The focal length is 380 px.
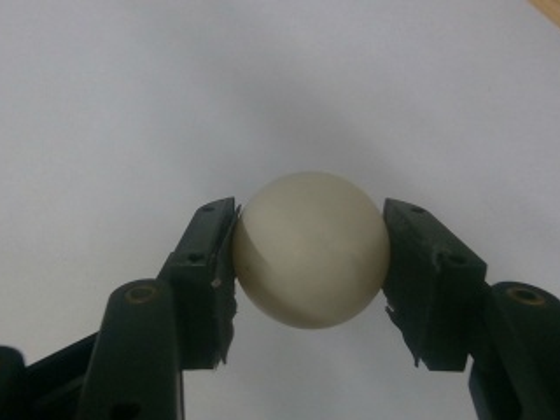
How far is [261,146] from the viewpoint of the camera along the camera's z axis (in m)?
0.217

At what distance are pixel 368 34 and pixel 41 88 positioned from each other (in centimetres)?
19.4

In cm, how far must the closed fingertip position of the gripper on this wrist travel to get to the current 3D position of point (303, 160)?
11.2

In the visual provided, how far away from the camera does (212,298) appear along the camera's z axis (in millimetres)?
74

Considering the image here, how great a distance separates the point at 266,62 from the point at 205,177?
79 millimetres

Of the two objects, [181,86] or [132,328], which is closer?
[132,328]

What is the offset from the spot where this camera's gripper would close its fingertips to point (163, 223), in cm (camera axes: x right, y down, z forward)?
(-6.9, 0.1, 9.3)

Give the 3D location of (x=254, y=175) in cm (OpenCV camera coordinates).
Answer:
(-1.4, -1.9, 21.5)

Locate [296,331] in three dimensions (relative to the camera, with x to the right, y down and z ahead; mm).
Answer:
(9, 66, 205)

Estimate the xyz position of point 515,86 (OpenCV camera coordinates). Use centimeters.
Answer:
(14.7, -7.7, 24.0)

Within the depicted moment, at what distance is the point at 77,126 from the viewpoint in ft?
0.682

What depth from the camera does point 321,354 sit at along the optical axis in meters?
0.205

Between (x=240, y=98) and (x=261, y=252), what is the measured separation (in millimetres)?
155

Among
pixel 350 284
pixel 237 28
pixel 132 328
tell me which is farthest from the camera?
pixel 237 28

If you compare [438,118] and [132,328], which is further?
[438,118]

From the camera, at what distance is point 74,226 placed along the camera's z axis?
0.200 m

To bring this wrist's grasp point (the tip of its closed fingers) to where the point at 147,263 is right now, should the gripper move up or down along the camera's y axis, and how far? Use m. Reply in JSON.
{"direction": "down", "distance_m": 0.022}

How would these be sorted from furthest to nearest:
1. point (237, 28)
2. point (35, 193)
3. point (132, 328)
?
point (237, 28), point (35, 193), point (132, 328)

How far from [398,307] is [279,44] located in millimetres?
187

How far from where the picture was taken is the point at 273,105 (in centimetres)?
22.2

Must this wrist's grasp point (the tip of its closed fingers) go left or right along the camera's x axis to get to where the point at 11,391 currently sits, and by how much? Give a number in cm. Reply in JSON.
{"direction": "left", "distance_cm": 4.3}

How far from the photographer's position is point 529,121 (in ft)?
0.780

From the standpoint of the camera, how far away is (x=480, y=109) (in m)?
0.235

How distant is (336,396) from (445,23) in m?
0.233

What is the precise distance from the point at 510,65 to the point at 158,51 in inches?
8.56

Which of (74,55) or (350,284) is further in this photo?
(74,55)

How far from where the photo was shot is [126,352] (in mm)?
55
